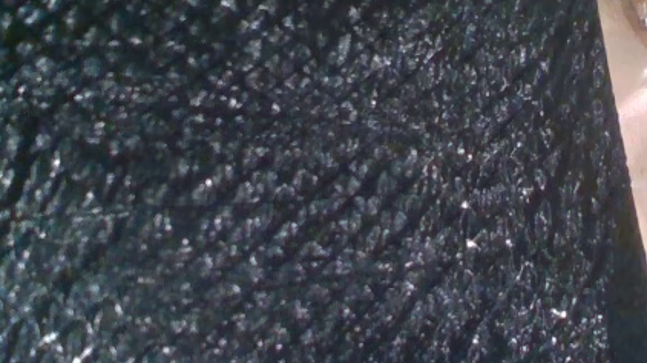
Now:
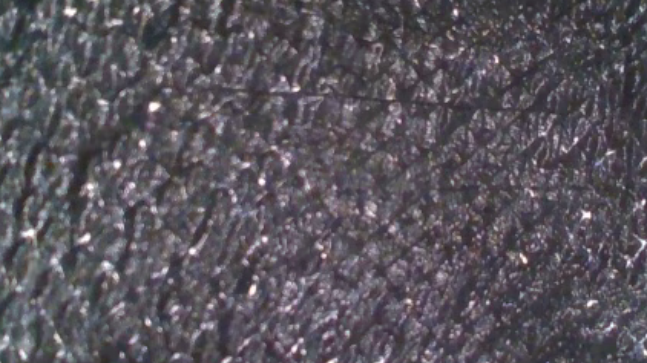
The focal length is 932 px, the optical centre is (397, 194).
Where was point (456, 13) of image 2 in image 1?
[279, 108]
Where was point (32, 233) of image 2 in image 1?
out of view
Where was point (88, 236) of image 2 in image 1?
out of view
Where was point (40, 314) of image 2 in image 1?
out of view
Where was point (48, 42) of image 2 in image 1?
out of view
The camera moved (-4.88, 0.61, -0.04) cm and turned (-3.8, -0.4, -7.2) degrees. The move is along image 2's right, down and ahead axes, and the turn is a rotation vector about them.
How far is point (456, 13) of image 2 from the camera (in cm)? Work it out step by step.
Same point in image 1: (279, 108)
Lens distortion: small
With the camera's turn undone = (279, 108) rotated by (3.8, 0.4, 7.2) degrees = (300, 32)
Shift in x = 300 - 456 = -156 px
Pixels from centre = 300 - 397 = -97 px
Depth = (focal length * move right - pixels from centre * move ahead) / shift = (932 * (-4.88) - (-97) * (-0.04)) / (-156) = (-4548.16 - 3.88) / (-156) = -4552.04 / (-156) = 29.2 cm
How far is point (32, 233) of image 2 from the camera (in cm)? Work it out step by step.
Same point in image 1: out of view, so can't triangulate
Estimated depth: about 22.3 cm
